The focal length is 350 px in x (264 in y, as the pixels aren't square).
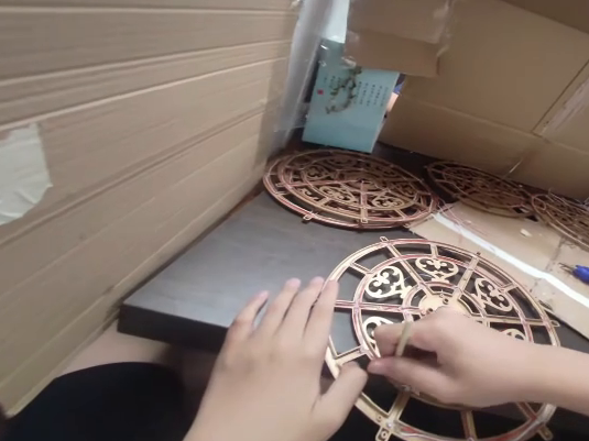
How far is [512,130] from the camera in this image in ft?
2.105

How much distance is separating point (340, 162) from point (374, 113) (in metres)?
0.147

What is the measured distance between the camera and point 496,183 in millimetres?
702

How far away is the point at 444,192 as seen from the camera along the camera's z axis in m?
0.605

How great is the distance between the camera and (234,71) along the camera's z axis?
310 mm

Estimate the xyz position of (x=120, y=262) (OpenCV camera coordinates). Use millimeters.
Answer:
(-120, 36, 349)

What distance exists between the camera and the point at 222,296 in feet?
1.245

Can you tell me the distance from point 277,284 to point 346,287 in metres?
0.067

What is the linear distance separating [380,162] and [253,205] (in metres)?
0.285

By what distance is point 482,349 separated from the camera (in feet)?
0.876

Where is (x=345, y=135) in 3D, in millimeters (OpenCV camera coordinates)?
(89, -220, 692)

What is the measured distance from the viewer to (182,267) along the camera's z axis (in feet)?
1.332

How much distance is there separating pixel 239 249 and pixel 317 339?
0.153 m

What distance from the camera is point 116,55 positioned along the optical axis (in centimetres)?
22.4

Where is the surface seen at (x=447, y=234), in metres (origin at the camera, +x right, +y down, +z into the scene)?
(0.214, 0.035, 0.496)

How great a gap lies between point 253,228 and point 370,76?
1.304 feet

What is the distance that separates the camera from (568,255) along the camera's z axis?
50.1 cm

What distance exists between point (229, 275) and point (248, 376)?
0.116 meters
